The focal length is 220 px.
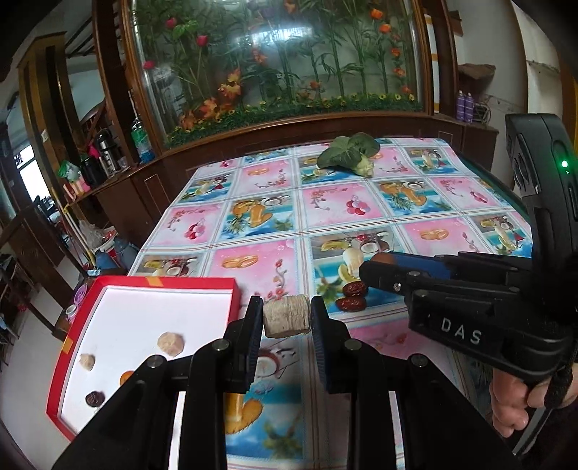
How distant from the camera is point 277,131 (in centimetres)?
116.5

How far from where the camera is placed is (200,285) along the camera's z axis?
258 mm

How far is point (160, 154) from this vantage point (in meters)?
1.21

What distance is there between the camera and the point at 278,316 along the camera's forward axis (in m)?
0.11

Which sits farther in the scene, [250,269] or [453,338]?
[250,269]

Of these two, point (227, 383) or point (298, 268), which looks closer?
point (227, 383)

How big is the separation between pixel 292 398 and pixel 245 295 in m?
0.14

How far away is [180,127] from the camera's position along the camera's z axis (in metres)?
1.17

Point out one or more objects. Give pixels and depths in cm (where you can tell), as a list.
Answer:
- leafy green vegetable (349,154): 42.8 cm
- bench (325,203): 38.6 cm
- red tray (231,289)

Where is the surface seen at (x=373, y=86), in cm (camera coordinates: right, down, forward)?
(53.9, -98.3, 105.6)

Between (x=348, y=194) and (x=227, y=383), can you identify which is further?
(x=348, y=194)

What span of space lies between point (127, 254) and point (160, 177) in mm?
616

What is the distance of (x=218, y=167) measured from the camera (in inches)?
23.64

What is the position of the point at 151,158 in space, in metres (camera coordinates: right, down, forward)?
(-0.884, -0.565, 1.189)

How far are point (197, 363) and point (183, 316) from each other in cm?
20.8

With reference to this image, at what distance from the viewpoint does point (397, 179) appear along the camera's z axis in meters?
0.42

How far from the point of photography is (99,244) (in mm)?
1341

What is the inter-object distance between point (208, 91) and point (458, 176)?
51.73 inches
